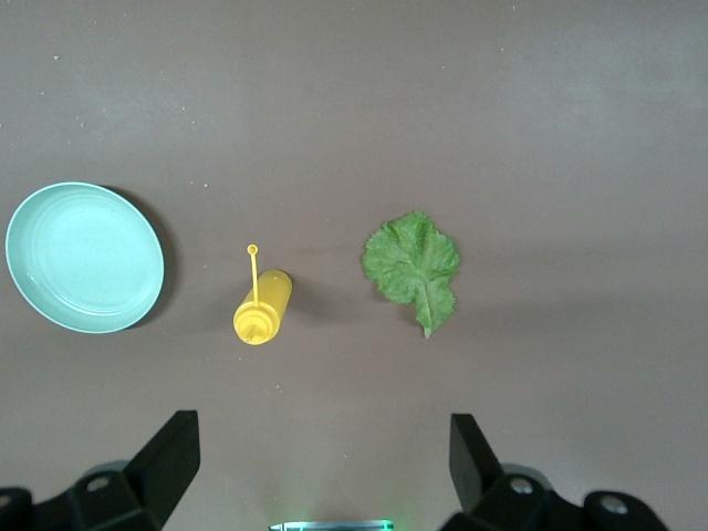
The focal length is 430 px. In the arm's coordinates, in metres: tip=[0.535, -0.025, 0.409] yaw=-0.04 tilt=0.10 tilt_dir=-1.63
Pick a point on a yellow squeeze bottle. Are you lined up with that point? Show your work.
Yellow squeeze bottle: pixel (259, 314)
Spot straight below the gripper: (345, 246)
Gap right in the picture ≈ -0.085 m
Gap up in the picture ≈ -0.044 m
Picture right, in the arm's axes = (cos(yaw), sin(yaw)) = (cos(-0.04), sin(-0.04)) = (0.999, -0.040)
Picture up, in the arm's axes = (-sin(yaw), cos(yaw)) = (0.040, 0.999)
Move = gap right × picture right + gap up × picture up = -0.085 × (0.999, -0.040) + (-0.044) × (0.040, 0.999) = (-0.087, -0.041) m
Target = tip + move = (0.535, -0.025) + (-0.087, -0.041) = (0.448, -0.066) m
Distance to move = √((-0.087)² + (-0.041)²) = 0.096 m
Lined up (within 0.02 m)? 0.096 ≥ 0.02, so no
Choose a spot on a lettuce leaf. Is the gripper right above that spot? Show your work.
Lettuce leaf: pixel (412, 260)
Spot straight below the gripper: (345, 246)
Gap right in the picture ≈ 0.086 m
Gap up in the picture ≈ -0.018 m
Picture right, in the arm's axes = (cos(yaw), sin(yaw)) = (cos(-0.04), sin(-0.04)) = (0.999, -0.040)
Picture up, in the arm's axes = (-sin(yaw), cos(yaw)) = (0.040, 0.999)
Move = gap right × picture right + gap up × picture up = 0.086 × (0.999, -0.040) + (-0.018) × (0.040, 0.999) = (0.085, -0.021) m
Target = tip + move = (0.535, -0.025) + (0.085, -0.021) = (0.620, -0.046) m
Distance to move = √(0.085² + (-0.021)²) = 0.088 m
Lined up (within 0.02 m)? 0.088 ≥ 0.02, so no
